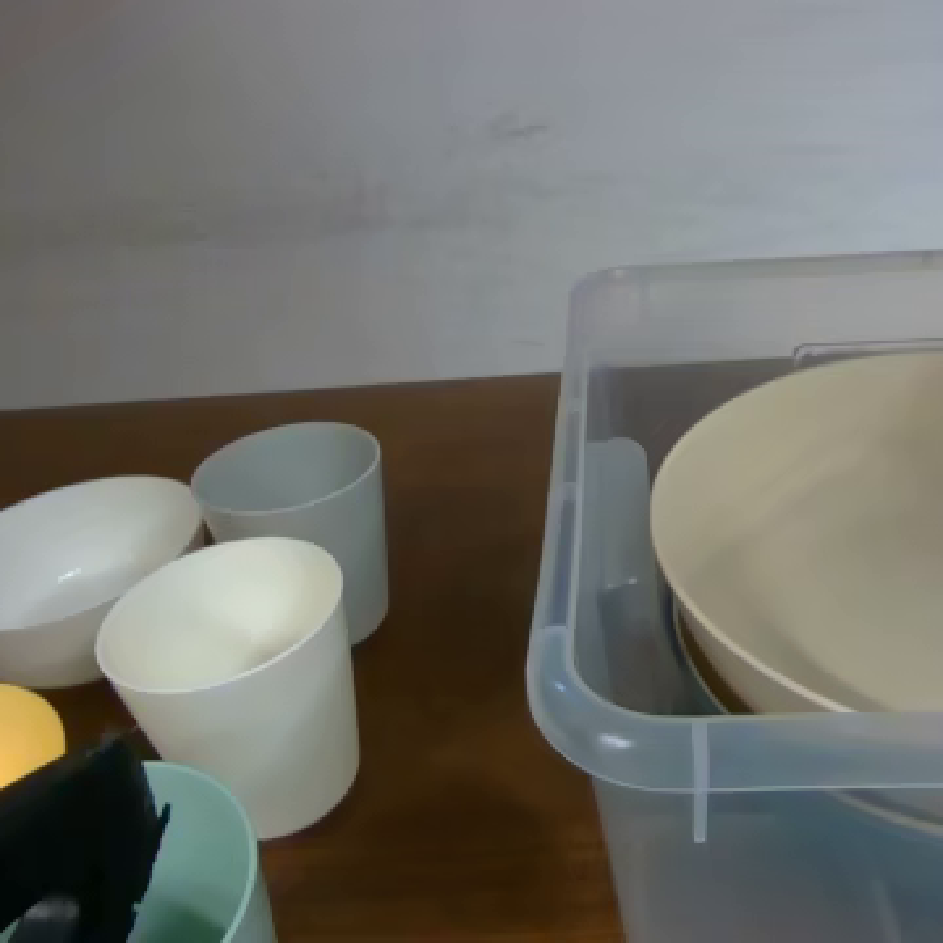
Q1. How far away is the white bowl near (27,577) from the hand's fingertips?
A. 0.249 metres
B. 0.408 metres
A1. B. 0.408 metres

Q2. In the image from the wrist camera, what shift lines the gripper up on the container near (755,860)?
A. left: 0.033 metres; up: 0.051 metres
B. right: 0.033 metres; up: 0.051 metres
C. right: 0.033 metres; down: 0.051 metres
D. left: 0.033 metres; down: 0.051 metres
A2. C. right: 0.033 metres; down: 0.051 metres

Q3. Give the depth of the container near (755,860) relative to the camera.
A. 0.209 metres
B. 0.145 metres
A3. B. 0.145 metres

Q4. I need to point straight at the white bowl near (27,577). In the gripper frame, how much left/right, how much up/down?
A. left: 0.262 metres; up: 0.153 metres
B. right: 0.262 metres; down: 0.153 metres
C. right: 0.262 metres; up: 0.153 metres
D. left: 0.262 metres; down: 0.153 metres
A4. D. left: 0.262 metres; down: 0.153 metres

